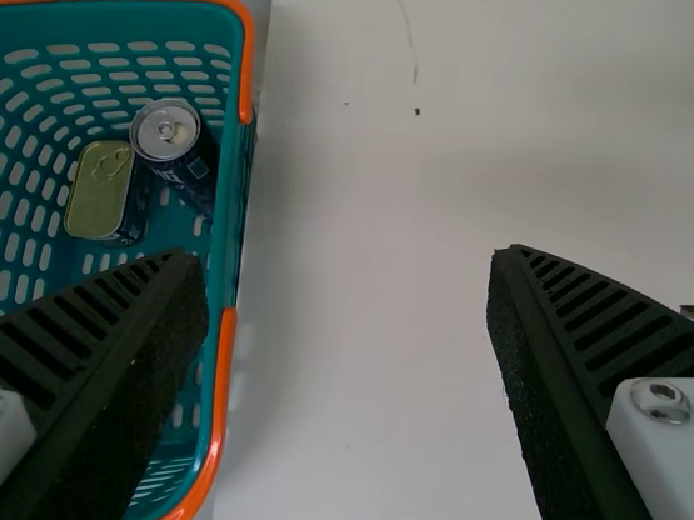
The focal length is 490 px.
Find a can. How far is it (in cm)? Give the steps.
Position in the image: (170, 136)
Edges: (163, 178), (208, 130)
Apparent size = √((208 - 163)² + (178 - 130)²) = 66 px
Physical size ≈ 5.1 cm
Distance from the camera = focal length · physical size / apparent size = 490 · 5.1 / 66 = 37.9 cm
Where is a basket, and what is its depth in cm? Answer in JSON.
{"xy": [73, 60], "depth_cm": 42.8}
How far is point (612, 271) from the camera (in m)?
0.351
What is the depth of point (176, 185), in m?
0.401
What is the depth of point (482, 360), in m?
0.330
